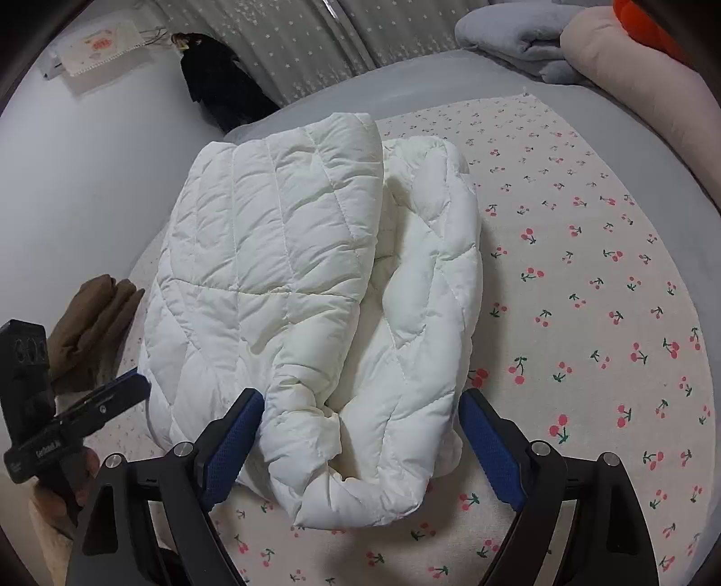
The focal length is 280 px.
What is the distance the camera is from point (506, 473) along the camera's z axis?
0.218 feet

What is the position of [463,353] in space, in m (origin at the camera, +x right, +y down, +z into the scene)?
(0.042, 0.016, 0.110)

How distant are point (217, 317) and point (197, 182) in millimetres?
146

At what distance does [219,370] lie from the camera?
0.133 meters

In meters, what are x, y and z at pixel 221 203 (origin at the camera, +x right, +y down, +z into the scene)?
(-0.104, -0.082, 0.174)

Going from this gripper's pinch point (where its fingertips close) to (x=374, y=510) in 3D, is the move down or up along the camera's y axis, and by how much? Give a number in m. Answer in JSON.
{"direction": "down", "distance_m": 0.037}

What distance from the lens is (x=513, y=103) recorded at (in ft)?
1.269

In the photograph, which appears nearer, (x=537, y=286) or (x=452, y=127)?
(x=537, y=286)

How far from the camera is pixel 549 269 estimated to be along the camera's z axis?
17.8cm

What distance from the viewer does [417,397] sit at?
10.5 cm

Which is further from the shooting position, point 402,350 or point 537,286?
point 537,286

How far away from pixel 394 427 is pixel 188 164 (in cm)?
198.5

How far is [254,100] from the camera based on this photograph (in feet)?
4.932

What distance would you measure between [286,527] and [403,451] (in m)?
0.139

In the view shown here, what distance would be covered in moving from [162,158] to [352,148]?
1.810m

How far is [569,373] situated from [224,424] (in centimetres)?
18.3

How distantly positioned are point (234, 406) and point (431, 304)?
0.095 meters

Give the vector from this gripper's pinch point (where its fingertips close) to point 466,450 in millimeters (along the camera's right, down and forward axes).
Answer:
(61, 45, 16)

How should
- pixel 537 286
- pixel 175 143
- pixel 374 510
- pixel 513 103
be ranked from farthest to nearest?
pixel 175 143
pixel 513 103
pixel 537 286
pixel 374 510

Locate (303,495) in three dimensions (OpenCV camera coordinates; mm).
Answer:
(-22, 69, 87)

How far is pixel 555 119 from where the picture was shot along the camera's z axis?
31.2cm

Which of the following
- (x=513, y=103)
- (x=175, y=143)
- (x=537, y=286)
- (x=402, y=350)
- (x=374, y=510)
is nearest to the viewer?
(x=374, y=510)

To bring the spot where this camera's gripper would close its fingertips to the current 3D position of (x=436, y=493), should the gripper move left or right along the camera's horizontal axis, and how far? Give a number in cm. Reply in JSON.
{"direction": "right", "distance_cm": 4.3}

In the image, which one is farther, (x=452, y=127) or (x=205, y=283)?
(x=452, y=127)

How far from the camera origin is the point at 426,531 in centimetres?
12.6

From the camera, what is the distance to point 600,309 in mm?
143

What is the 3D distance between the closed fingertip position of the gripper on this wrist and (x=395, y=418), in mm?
27
